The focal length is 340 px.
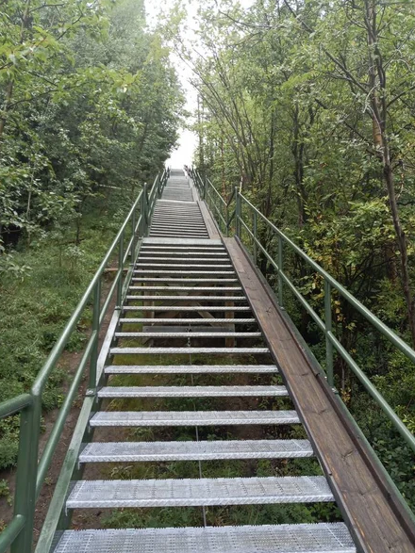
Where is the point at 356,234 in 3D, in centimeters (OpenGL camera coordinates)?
(202, 58, -462)

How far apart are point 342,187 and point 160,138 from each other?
11.0 m

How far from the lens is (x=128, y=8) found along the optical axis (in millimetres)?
15907

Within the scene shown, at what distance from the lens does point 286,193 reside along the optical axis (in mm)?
7153

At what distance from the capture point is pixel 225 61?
6.77 meters

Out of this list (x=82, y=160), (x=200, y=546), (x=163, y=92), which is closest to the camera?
(x=200, y=546)

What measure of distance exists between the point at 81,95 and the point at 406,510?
21.3 feet

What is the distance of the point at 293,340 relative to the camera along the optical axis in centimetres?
337

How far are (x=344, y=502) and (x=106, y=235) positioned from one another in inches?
411

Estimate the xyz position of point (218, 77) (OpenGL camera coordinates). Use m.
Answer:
(0.25, 4.54, -7.73)

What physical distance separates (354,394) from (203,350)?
11.0 feet

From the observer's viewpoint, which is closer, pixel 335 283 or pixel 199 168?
pixel 335 283

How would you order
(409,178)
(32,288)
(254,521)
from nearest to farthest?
(254,521) → (409,178) → (32,288)

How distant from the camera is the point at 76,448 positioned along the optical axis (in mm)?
2077

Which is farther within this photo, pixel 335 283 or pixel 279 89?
pixel 279 89

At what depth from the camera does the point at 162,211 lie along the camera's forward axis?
10226 mm

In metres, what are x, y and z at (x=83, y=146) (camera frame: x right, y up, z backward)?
(-3.46, 3.63, -9.47)

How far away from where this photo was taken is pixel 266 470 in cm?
389

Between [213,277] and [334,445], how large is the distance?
3.23m

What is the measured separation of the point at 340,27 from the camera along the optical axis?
3.52m

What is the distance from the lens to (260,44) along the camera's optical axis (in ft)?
18.0

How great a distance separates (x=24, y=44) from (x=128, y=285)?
2692 millimetres

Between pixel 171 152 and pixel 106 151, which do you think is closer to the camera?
pixel 106 151
